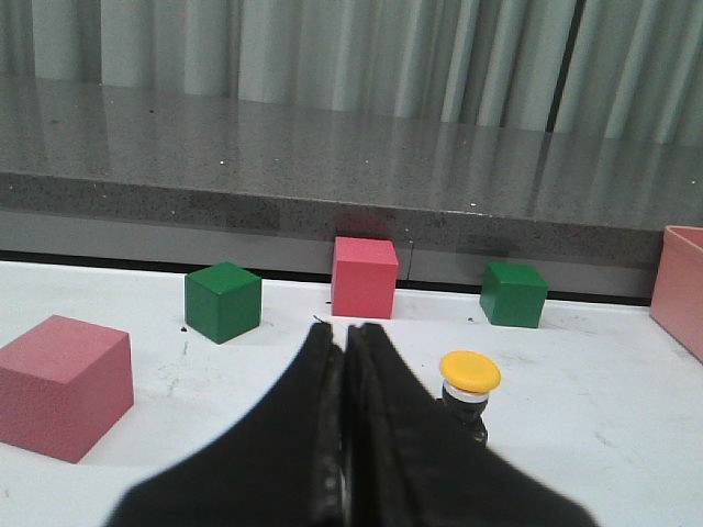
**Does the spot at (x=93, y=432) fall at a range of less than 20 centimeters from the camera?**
no

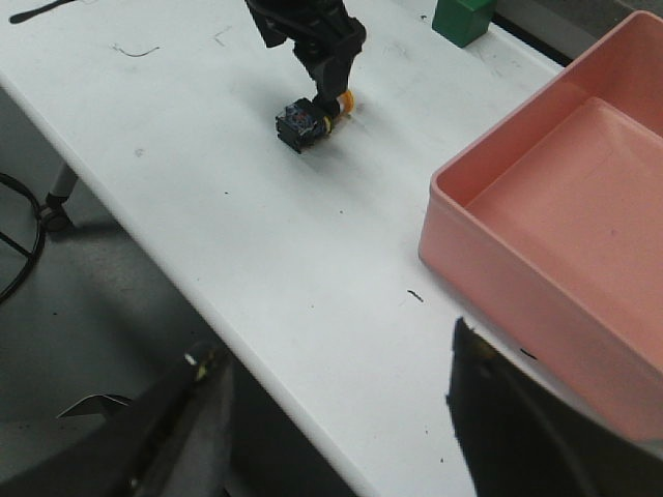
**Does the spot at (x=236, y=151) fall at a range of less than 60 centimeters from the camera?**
yes

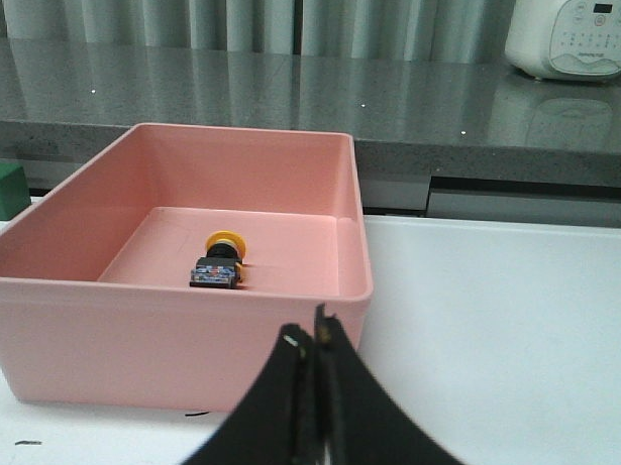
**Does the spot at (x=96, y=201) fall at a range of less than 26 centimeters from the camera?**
no

